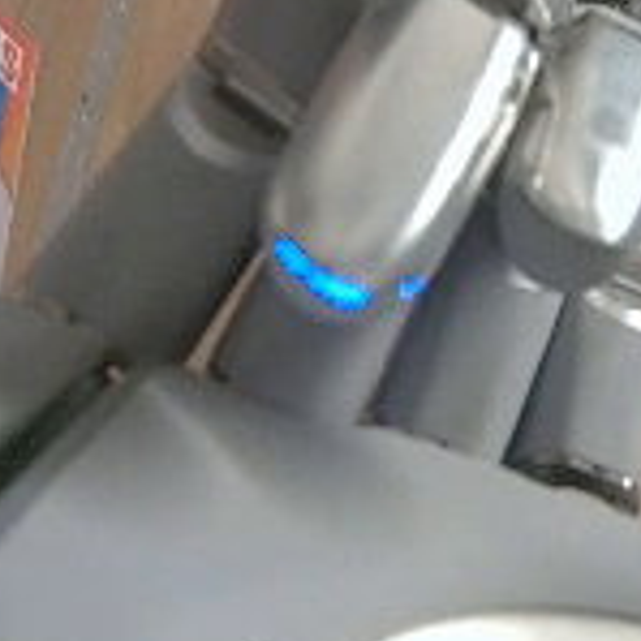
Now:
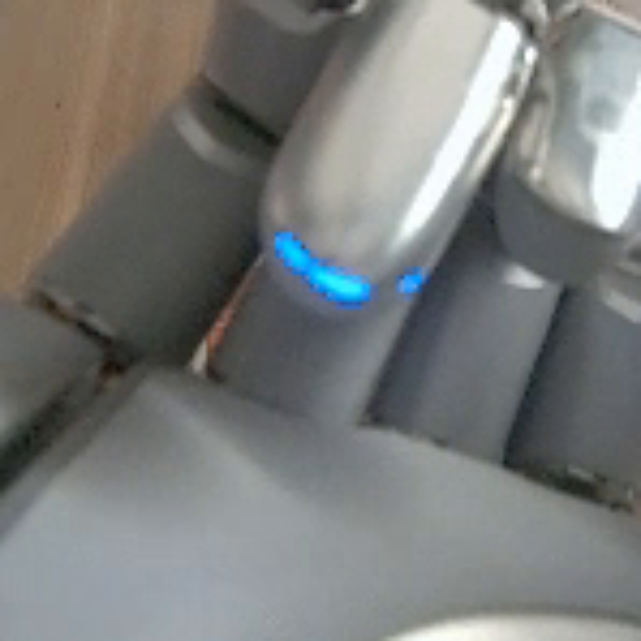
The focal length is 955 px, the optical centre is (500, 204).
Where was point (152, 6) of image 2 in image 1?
hidden
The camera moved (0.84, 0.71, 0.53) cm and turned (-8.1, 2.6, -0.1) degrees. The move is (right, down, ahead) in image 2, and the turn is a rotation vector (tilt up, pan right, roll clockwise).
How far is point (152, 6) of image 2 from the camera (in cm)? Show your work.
Same point in image 1: hidden, so can't triangulate
Depth by eye ~ 59.8 cm
